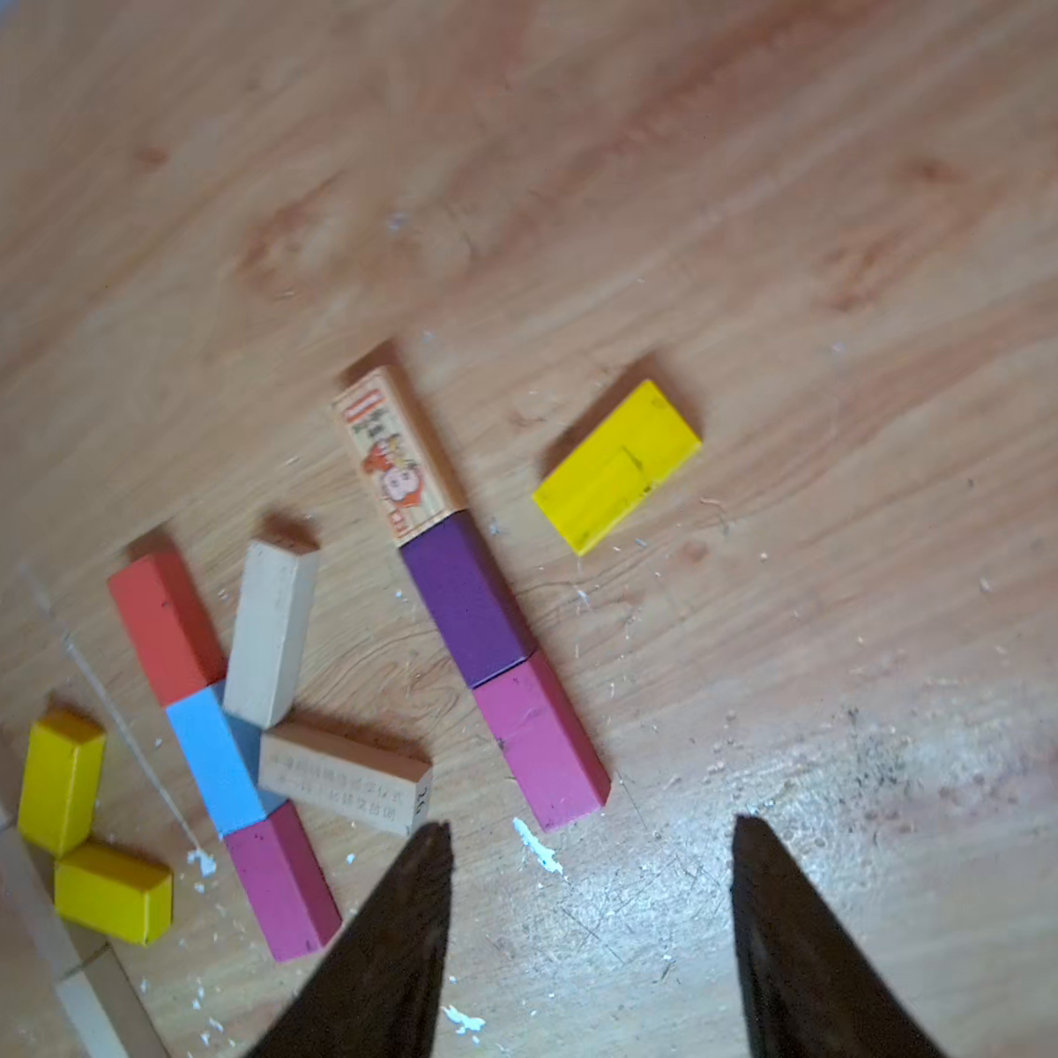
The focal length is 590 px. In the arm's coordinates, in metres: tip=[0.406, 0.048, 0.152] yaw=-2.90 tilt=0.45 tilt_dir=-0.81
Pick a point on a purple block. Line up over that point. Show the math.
Purple block: pixel (450, 563)
Going straight down, the gripper lands at: (683, 627)
Error right in the image ≈ -0.089 m
Error up in the image ≈ 0.022 m
Image right, in the arm's axes = (cos(yaw), sin(yaw)) = (cos(-2.90), sin(-2.90)) = (-0.971, -0.239)
Image up, in the arm's axes = (-sin(yaw), cos(yaw)) = (0.239, -0.971)
Move = error right × image right + error up × image up = -0.089 × (-0.971, -0.239) + 0.022 × (0.239, -0.971) = (0.092, 0.000) m
Target = tip + move = (0.406, 0.048) + (0.092, 0.000) = (0.498, 0.048) m
Length of the move = √(0.092² + 0.000²) = 0.092 m
Lined up before the move (within 0.02 m)? 0.092 ≥ 0.02, so no
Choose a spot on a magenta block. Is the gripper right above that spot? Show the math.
Magenta block: pixel (527, 711)
Going straight down, the gripper lands at: (683, 627)
Error right in the image ≈ -0.058 m
Error up in the image ≈ -0.032 m
Image right, in the arm's axes = (cos(yaw), sin(yaw)) = (cos(-2.90), sin(-2.90)) = (-0.971, -0.239)
Image up, in the arm's axes = (-sin(yaw), cos(yaw)) = (0.239, -0.971)
Move = error right × image right + error up × image up = -0.058 × (-0.971, -0.239) + (-0.032) × (0.239, -0.971) = (0.049, 0.045) m
Target = tip + move = (0.406, 0.048) + (0.049, 0.045) = (0.455, 0.093) m
Length of the move = √(0.049² + 0.045²) = 0.067 m
Lined up (within 0.02 m)? 0.067 ≥ 0.02, so no
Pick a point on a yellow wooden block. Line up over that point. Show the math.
Yellow wooden block: pixel (63, 755)
Going straight down, the gripper lands at: (683, 627)
Error right in the image ≈ -0.300 m
Error up in the image ≈ -0.075 m
Image right, in the arm's axes = (cos(yaw), sin(yaw)) = (cos(-2.90), sin(-2.90)) = (-0.971, -0.239)
Image up, in the arm's axes = (-sin(yaw), cos(yaw)) = (0.239, -0.971)
Move = error right × image right + error up × image up = -0.300 × (-0.971, -0.239) + (-0.075) × (0.239, -0.971) = (0.273, 0.145) m
Target = tip + move = (0.406, 0.048) + (0.273, 0.145) = (0.679, 0.193) m
Length of the move = √(0.273² + 0.145²) = 0.309 m
Lined up before the move (within 0.02 m)? 0.309 ≥ 0.02, so no
